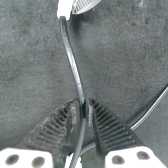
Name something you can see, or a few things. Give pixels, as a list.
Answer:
- black cord (71,59)

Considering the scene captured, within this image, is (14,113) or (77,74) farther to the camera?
(14,113)

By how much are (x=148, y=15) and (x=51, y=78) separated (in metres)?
0.118

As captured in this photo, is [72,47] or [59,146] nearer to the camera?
[59,146]

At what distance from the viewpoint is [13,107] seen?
167mm

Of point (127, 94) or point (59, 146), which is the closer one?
point (59, 146)

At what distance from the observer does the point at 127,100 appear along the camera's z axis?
0.575 feet

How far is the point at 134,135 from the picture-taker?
0.287 ft

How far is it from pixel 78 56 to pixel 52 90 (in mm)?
44

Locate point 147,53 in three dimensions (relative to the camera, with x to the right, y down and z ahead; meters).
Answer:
(0.068, -0.032, 0.167)

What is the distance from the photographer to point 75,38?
15.8cm

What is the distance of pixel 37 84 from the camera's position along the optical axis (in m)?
0.164

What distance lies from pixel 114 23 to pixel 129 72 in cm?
5.2

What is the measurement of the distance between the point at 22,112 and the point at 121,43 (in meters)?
0.124

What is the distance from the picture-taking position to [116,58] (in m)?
0.165

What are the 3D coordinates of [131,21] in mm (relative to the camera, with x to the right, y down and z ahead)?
(48, -63, 159)

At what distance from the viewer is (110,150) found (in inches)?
3.14

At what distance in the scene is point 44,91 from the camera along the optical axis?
6.55 inches
